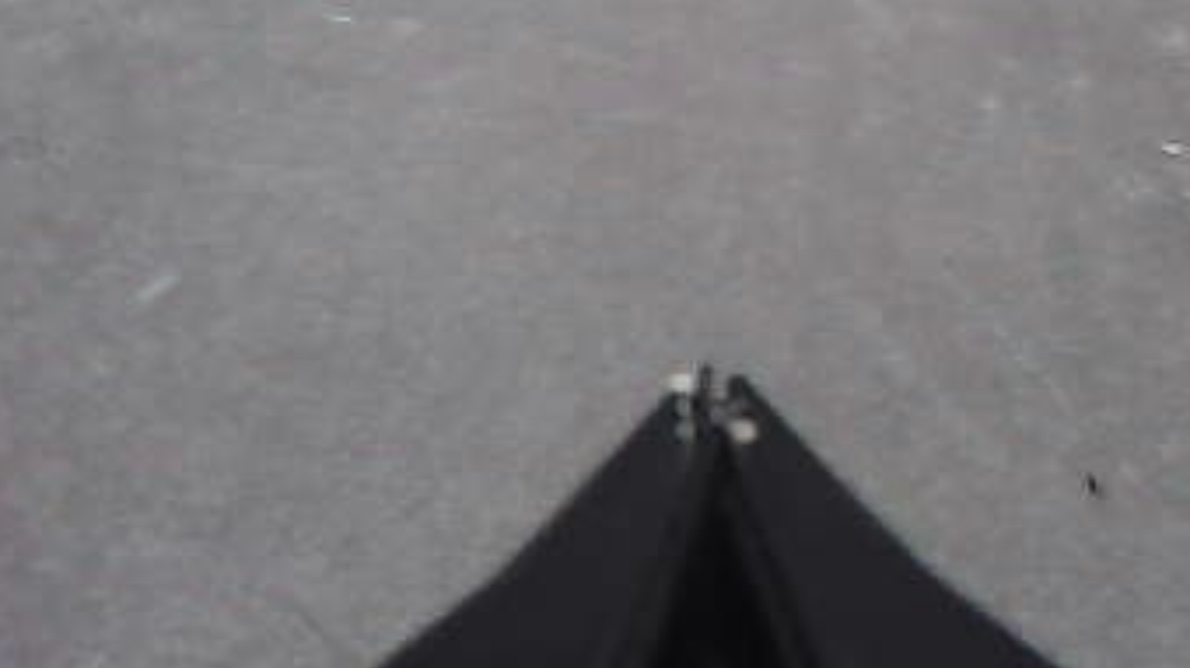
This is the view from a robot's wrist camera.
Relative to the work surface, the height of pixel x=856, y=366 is 0.000 metres.
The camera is 0.212 metres above the work surface.
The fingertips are 0.118 metres off the work surface.
